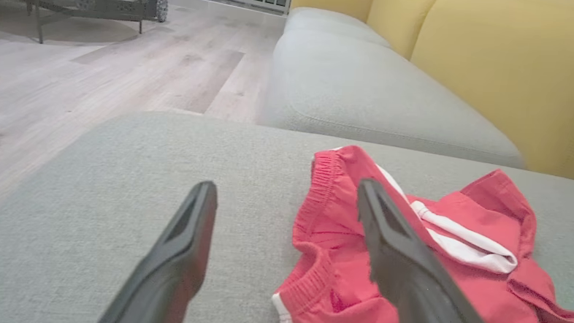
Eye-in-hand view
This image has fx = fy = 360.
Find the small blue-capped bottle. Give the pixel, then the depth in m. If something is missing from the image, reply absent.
absent
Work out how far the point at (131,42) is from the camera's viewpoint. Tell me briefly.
From where the picture was taken, the point at (131,42) is about 2.190 m away.
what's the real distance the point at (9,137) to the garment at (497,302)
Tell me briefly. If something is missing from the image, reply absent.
The distance of the point at (9,137) from the garment at (497,302) is about 1.274 m.
